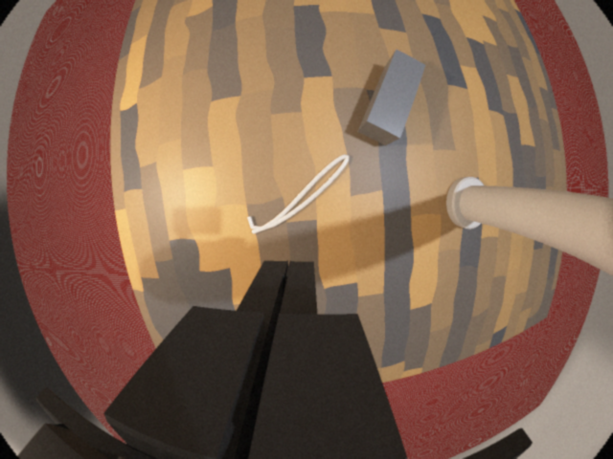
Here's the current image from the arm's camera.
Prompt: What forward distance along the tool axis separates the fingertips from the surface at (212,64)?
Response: 227 mm in the pointing direction.

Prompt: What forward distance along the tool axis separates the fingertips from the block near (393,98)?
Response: 166 mm in the pointing direction.

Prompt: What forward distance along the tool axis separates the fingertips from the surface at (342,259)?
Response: 221 mm in the pointing direction.

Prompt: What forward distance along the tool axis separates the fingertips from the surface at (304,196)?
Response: 222 mm in the pointing direction.

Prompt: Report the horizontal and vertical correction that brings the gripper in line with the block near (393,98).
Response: Move 124 mm to the right and 171 mm up to align with the block near (393,98).

